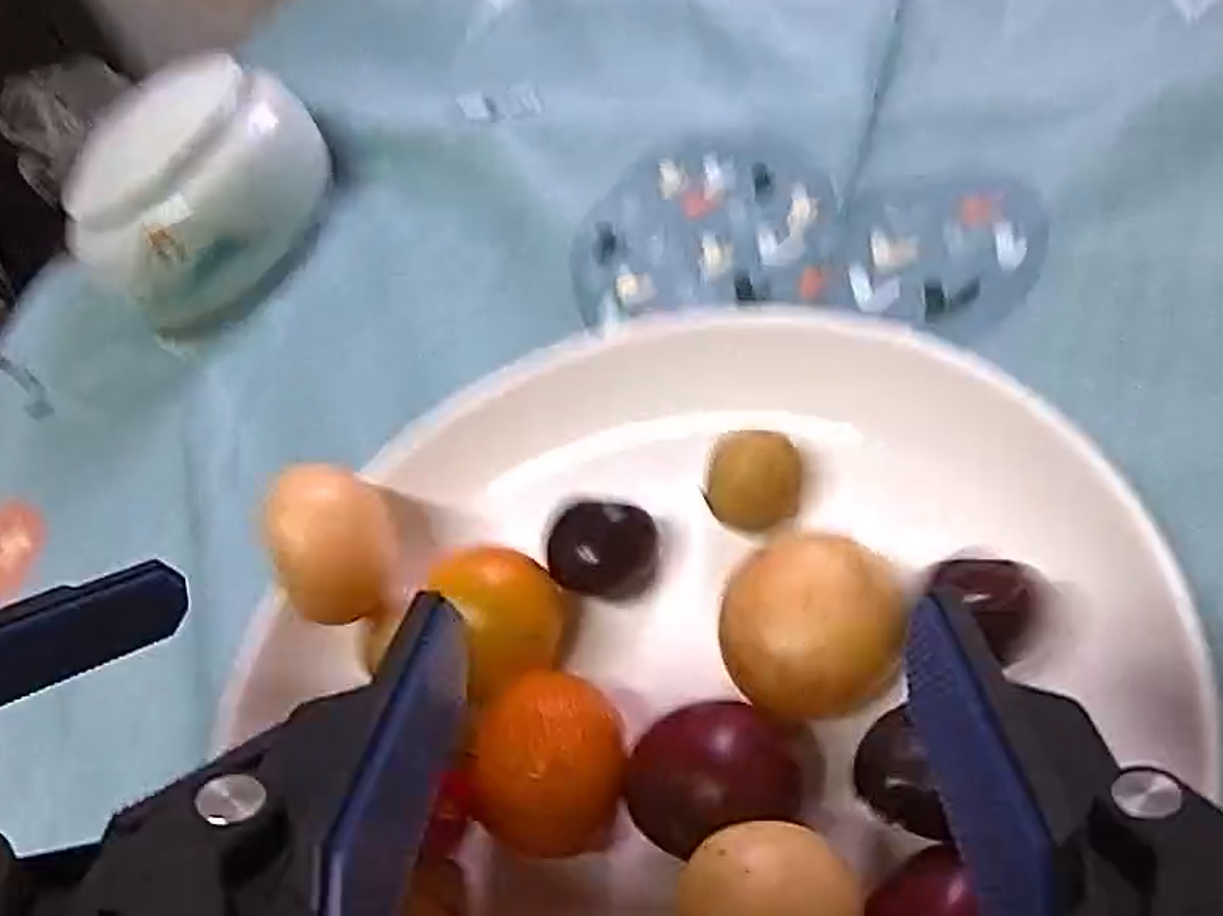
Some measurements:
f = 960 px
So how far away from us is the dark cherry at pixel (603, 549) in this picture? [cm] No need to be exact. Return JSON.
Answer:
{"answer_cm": 25}
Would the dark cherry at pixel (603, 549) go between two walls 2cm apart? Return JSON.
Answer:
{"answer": false}
